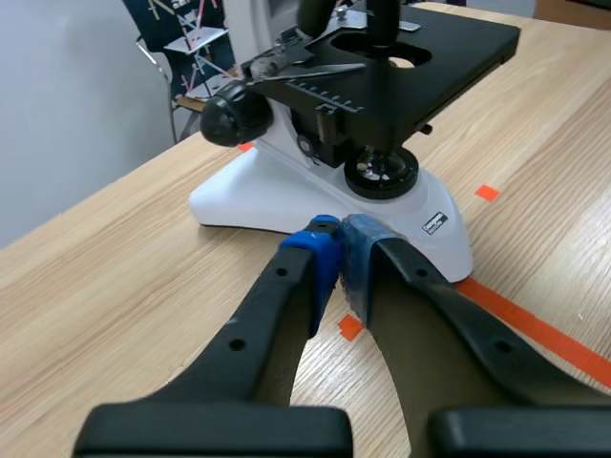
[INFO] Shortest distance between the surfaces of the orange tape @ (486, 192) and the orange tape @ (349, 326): 19.6 cm
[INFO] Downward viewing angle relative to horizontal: 47 degrees
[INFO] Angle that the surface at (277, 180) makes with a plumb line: 70 degrees
